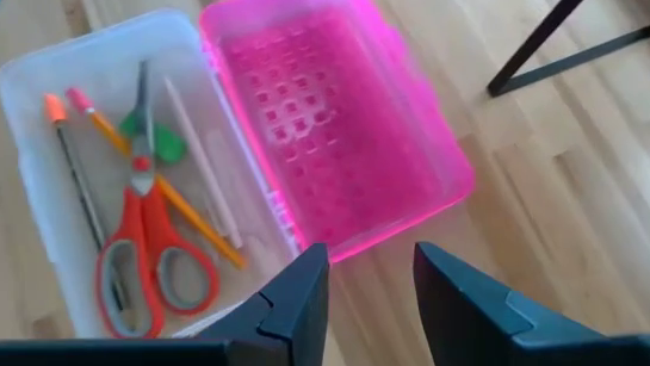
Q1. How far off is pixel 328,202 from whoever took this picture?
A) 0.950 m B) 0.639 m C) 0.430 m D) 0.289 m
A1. D

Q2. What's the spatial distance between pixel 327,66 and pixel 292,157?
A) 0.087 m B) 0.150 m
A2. A

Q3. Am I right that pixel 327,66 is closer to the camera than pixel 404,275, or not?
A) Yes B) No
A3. B

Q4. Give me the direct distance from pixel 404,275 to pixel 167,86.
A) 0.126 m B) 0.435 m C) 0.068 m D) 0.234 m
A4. D

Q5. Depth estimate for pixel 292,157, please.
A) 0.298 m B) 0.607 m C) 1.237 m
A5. A

